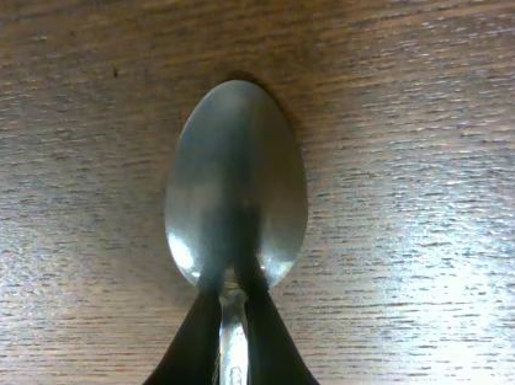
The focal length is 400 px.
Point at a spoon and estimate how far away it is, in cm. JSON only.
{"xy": [235, 193], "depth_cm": 7.9}
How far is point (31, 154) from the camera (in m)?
0.087
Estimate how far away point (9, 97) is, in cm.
8.2
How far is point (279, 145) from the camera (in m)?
0.076
